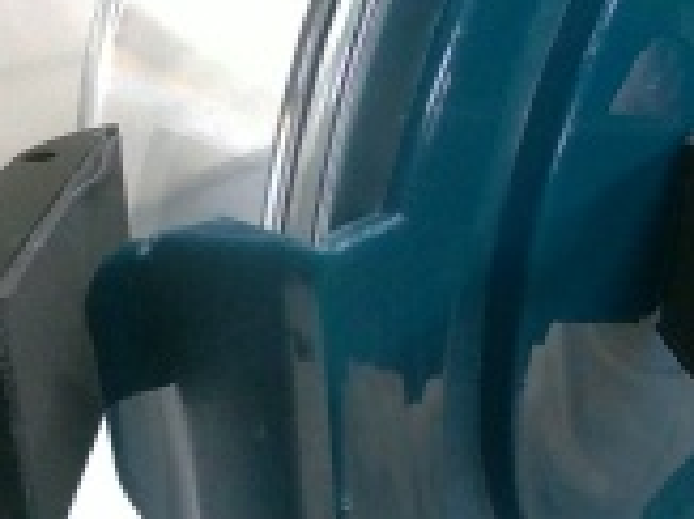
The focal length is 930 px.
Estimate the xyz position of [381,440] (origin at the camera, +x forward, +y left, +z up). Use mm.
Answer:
(82, -3, -16)

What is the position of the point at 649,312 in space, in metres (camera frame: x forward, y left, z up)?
(0.115, -0.037, -0.007)

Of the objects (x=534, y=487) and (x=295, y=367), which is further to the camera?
(x=534, y=487)

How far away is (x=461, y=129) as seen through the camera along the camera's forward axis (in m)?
0.08

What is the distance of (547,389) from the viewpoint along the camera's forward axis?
10.0 centimetres

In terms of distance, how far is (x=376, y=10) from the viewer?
80 mm

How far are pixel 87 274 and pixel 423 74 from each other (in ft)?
0.13

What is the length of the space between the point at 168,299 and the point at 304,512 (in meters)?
0.02

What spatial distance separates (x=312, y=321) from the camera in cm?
7.3

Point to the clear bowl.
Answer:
(227, 6)

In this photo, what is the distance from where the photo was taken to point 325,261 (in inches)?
2.82

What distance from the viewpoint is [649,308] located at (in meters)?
0.12

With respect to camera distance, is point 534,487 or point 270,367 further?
point 534,487

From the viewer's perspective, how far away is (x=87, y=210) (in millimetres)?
93

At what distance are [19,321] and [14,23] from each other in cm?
32.0

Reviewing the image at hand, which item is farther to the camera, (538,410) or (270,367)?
(538,410)

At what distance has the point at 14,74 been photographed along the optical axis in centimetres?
35.2
